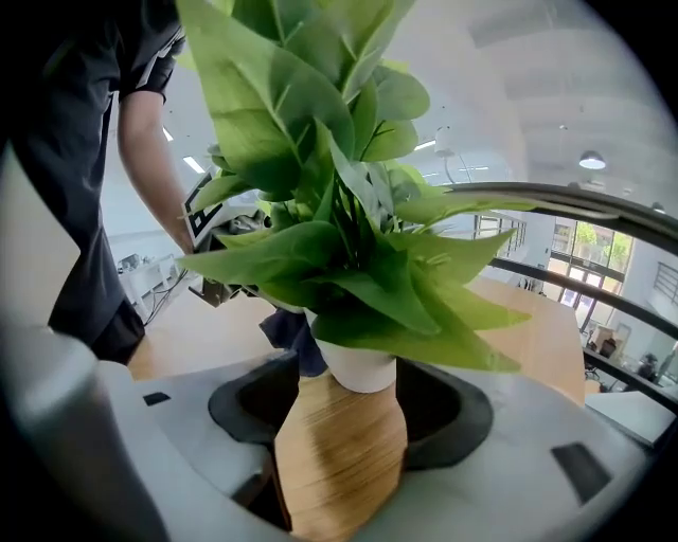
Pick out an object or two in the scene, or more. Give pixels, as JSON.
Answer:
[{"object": "leaves", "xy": [340, 211]}, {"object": "cloth", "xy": [283, 328]}]

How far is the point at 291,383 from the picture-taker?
8.3cm

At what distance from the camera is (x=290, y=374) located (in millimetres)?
85
